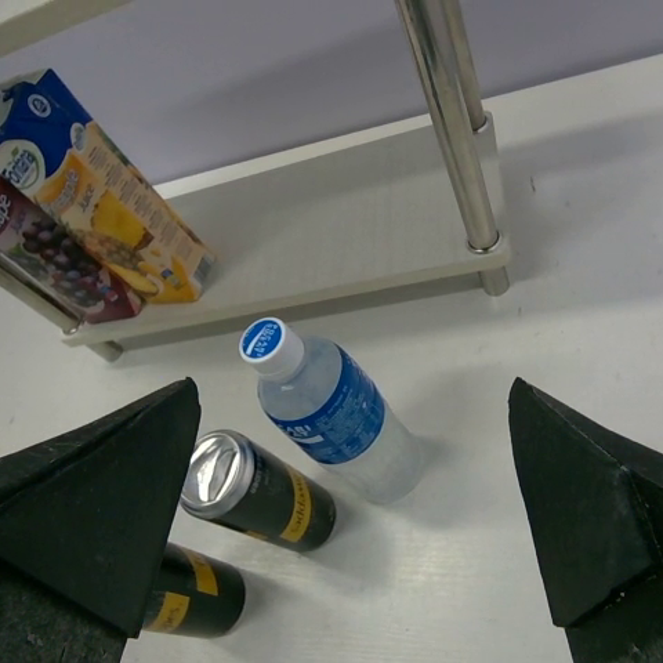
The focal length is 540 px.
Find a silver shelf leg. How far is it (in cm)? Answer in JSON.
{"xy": [452, 93], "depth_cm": 34.5}
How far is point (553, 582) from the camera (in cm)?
11.1
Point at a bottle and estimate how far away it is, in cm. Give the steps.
Position in the image: (318, 397)
Edges: (297, 442), (364, 375)
Size in the image = sqrt((364 - 297)**2 + (442 - 375)**2) = 95 px
Physical size ~ 5.9 cm
Distance from the camera = focal length * physical size / size in the image = 540 * 5.9 / 95 = 33.5 cm
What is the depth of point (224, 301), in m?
0.54
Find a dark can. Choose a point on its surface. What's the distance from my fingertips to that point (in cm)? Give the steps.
Where the fingertips would meet: pixel (351, 396), depth ~ 14.9 cm
Dark can: pixel (241, 489), depth ~ 33.0 cm
Forward = object depth - fingertip depth = 33.0 - 14.9 = 18.1 cm
Right of the fingertips ~ -7.4 cm
Down from the fingertips ~ 7.9 cm
Distance = sqrt(forward**2 + right**2 + down**2) = sqrt(18.1**2 + (-7.4)**2 + 7.9**2) = 21.1 cm
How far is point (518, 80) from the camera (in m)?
0.66
